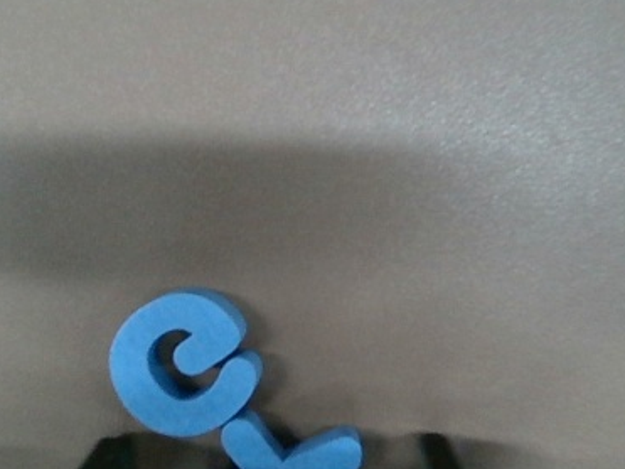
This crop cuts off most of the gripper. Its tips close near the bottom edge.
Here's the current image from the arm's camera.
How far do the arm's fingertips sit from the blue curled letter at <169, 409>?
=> About 3.5 centimetres
